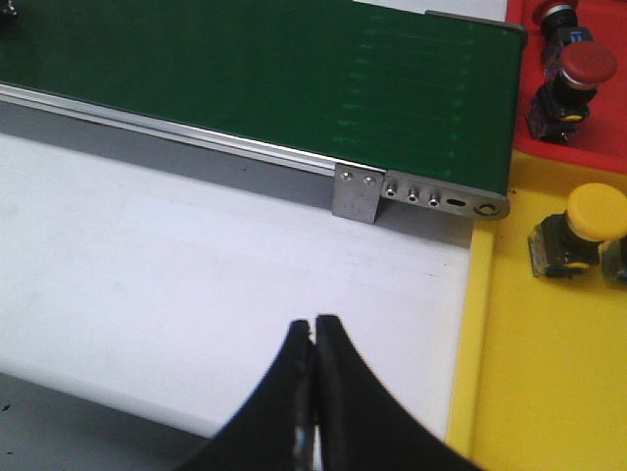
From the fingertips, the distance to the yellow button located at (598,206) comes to 9.6 inches.
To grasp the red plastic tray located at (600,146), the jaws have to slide right.
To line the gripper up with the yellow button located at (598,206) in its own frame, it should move 6.5 inches to the right and 0.8 inches down.
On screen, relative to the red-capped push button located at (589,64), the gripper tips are lower.
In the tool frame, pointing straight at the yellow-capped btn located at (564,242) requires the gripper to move down.
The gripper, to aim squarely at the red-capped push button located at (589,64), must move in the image up.
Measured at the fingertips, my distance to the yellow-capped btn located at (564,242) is 10.1 inches.
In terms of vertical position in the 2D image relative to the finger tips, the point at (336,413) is further down.
